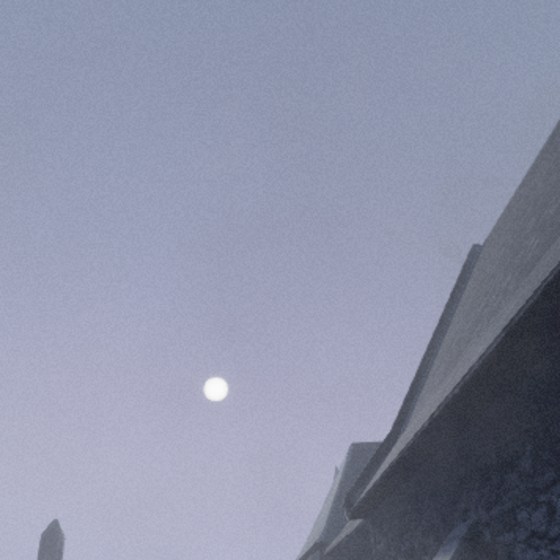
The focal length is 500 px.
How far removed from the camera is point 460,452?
5.46m

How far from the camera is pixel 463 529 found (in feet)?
16.7

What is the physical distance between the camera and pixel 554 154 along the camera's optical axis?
861 centimetres

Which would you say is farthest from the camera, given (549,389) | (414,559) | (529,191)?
(529,191)

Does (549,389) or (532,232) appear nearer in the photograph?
(549,389)

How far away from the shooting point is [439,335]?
11895 millimetres

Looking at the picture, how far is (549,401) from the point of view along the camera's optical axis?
3.94m

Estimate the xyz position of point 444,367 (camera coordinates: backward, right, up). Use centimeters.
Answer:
(-874, 290, -160)

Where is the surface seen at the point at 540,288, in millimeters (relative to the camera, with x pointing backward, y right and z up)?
(-3390, 1735, -88)

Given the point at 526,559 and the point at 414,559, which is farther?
the point at 414,559

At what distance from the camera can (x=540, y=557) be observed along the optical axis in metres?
3.87

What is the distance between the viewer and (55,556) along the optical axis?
32.4 meters

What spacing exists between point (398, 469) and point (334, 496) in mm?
13300

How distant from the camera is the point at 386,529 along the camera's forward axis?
317 inches

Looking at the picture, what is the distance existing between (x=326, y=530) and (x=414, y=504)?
11.2 m

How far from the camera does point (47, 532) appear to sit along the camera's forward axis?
33.3 m

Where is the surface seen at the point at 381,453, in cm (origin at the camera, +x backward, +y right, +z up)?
(-1007, 213, -369)

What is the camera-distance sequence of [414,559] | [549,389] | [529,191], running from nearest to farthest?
[549,389] → [414,559] → [529,191]

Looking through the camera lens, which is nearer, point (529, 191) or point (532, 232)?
point (532, 232)

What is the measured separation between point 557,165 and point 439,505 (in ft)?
17.0

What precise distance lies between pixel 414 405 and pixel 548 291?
7499 millimetres

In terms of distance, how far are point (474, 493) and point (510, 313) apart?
223 centimetres

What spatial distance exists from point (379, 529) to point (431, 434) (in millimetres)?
3995
